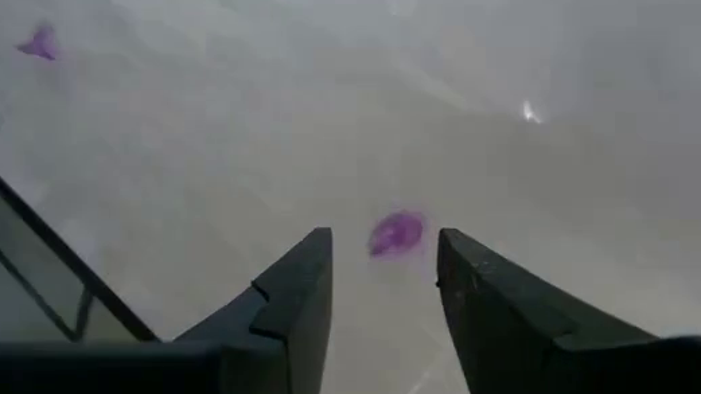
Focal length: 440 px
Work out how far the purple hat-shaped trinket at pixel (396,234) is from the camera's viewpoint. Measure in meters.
Approx. 0.170m.
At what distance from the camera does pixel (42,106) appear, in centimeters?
Approx. 26.6cm.
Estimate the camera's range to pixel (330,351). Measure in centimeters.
Approx. 19.9cm.
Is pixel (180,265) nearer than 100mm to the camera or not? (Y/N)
N.
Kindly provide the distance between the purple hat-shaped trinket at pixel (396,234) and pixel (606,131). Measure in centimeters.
Approx. 7.9cm.
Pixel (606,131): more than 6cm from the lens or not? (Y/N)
Y.
